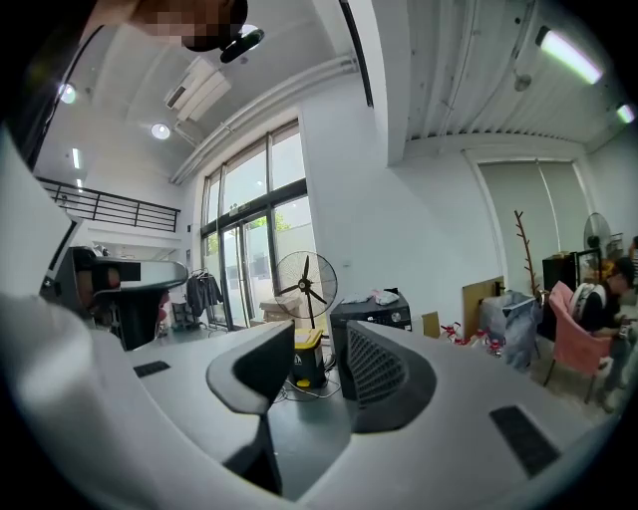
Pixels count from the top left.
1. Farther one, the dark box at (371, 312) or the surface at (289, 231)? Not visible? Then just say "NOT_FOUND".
surface at (289, 231)
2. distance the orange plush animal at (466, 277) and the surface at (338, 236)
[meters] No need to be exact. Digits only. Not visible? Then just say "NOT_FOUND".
NOT_FOUND
